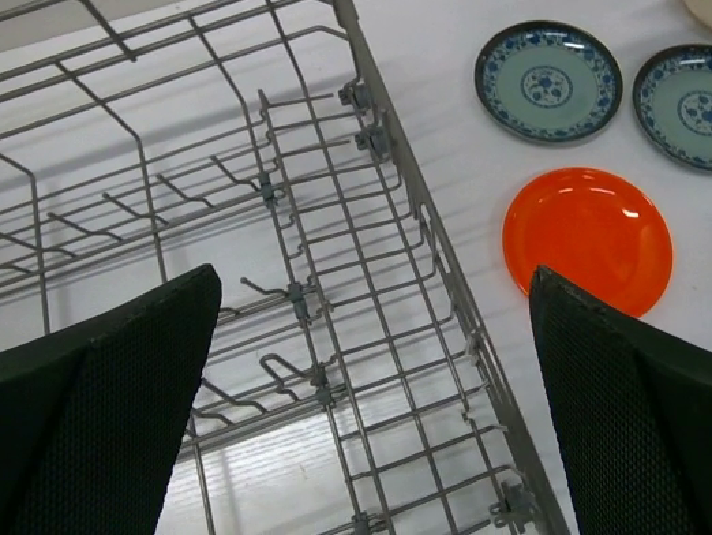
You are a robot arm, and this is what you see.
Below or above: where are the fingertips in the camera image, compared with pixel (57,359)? above
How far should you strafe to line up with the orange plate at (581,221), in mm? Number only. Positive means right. 179
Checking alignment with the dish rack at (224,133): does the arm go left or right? left
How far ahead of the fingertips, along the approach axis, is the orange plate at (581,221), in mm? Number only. 229
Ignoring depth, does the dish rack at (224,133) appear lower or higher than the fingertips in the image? higher
